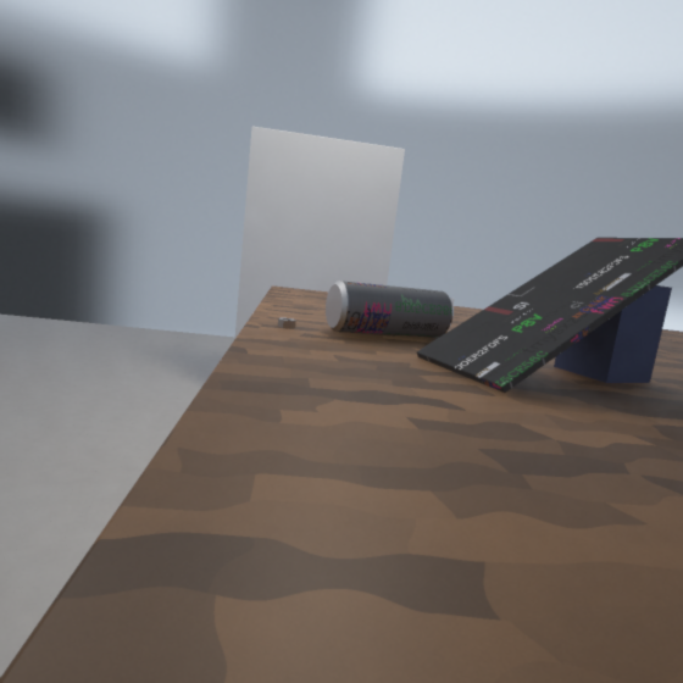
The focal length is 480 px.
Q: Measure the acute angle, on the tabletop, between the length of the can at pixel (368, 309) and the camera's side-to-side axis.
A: 22°
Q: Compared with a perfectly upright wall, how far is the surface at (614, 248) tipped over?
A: 58°
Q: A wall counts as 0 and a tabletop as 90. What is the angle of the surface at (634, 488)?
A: 90°
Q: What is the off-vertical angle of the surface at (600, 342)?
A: 0°
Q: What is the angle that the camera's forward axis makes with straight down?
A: 80°
